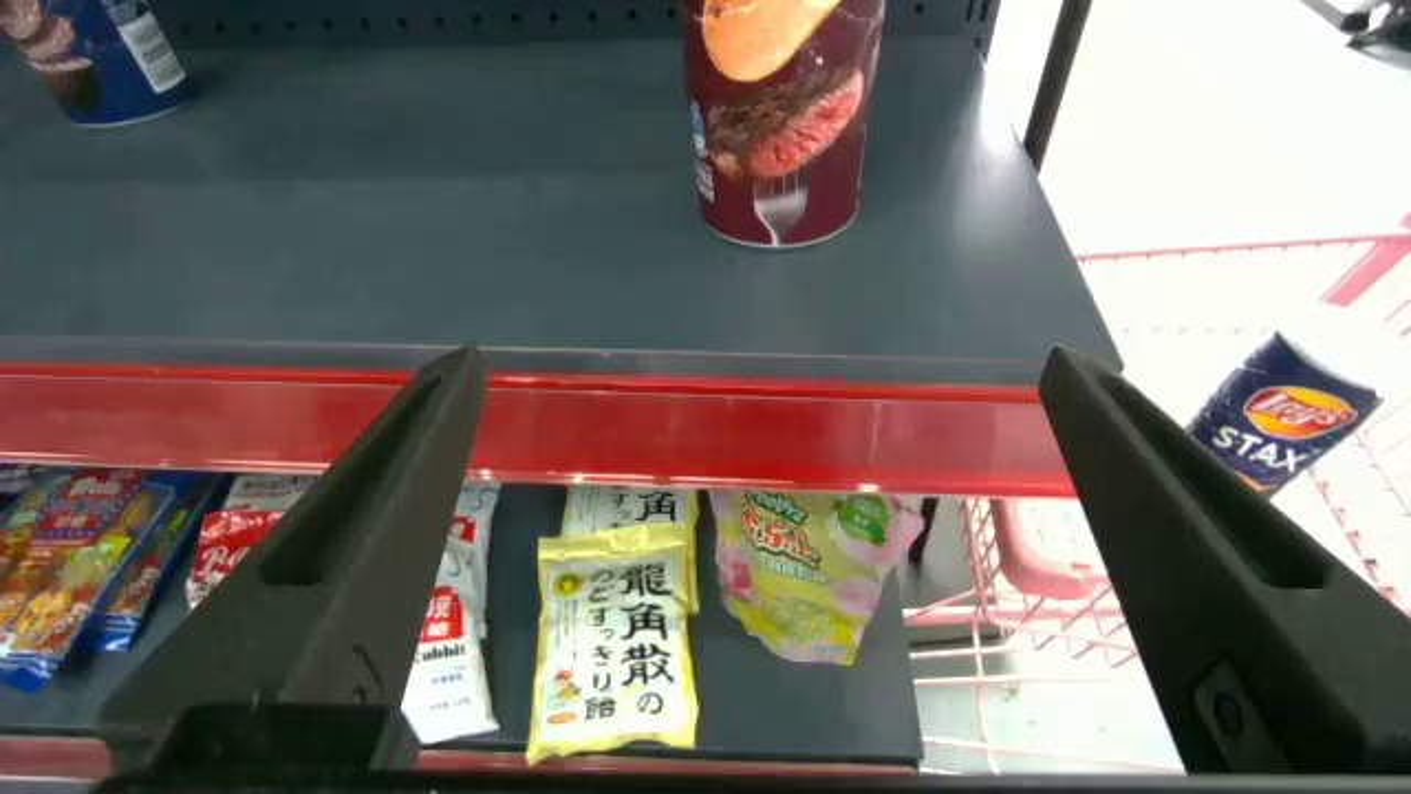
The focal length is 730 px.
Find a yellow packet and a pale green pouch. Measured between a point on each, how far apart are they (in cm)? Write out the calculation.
Yellow packet: at (618, 640), depth ~ 57.1 cm
Pale green pouch: at (805, 576), depth ~ 51.1 cm
Gap in the image plane ~ 15.4 cm
Depth gap = 57.1 - 51.1 = 6.0 cm
Total distance = sqrt(gap in the image plane**2 + depth gap**2) = sqrt(15.4**2 + 6.0**2) = 16.5 cm
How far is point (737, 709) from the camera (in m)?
0.557
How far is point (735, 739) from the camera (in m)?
0.542
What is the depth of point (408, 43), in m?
0.452
